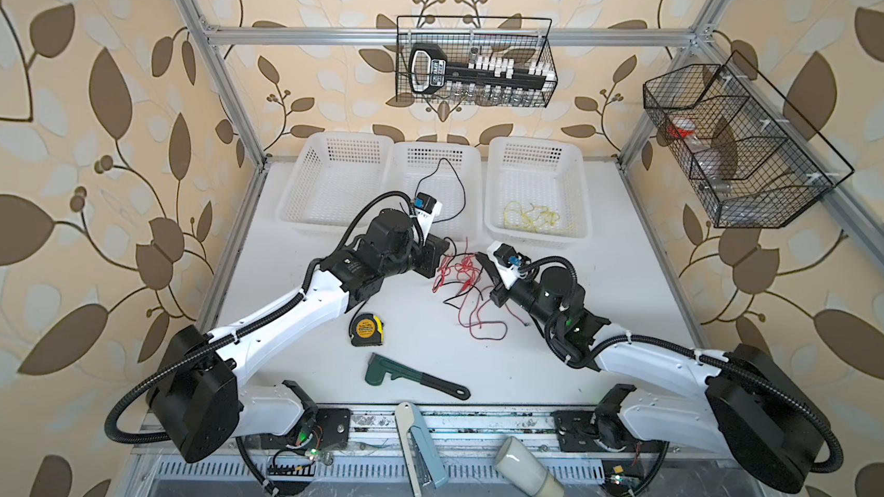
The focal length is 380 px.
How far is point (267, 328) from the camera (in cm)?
46.6
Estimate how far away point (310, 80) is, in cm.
104.2
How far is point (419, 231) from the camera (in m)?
0.666
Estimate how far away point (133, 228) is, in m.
0.735
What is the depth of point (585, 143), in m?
1.176
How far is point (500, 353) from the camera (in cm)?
85.3
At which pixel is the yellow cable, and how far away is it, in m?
(538, 219), 1.058 m
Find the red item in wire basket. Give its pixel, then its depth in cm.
(673, 129), 83.3 cm
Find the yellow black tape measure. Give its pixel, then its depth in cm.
(368, 330), 85.2 cm
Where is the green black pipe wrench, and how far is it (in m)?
(379, 365), 0.819 m
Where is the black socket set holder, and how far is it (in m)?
(430, 69), 0.853 m
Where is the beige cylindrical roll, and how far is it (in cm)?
(511, 460), 67.2 cm
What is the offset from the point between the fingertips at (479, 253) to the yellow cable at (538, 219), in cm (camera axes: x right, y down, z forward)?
20.3, -5.9, 25.5
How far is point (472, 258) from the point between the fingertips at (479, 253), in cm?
2.2
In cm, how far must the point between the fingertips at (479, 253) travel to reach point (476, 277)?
9.5
